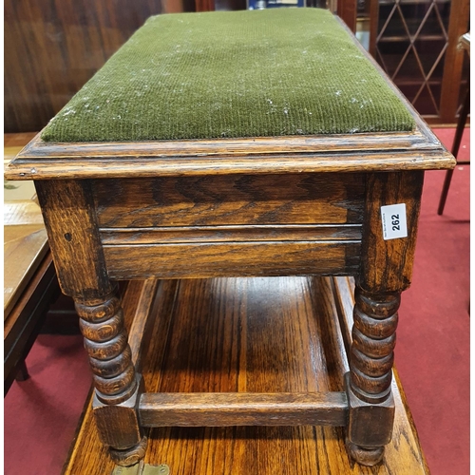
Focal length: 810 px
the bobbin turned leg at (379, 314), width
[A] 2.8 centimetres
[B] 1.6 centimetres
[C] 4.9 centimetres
C
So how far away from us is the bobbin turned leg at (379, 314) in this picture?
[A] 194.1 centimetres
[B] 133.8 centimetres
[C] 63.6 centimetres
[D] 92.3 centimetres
D
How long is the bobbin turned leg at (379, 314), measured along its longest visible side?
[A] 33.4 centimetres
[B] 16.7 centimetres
A
